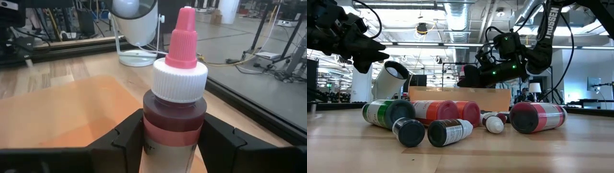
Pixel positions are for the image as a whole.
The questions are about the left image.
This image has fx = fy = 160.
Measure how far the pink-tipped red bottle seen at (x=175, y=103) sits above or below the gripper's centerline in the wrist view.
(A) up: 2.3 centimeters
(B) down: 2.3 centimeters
A

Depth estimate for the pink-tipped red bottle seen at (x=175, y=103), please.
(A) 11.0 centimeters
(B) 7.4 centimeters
B

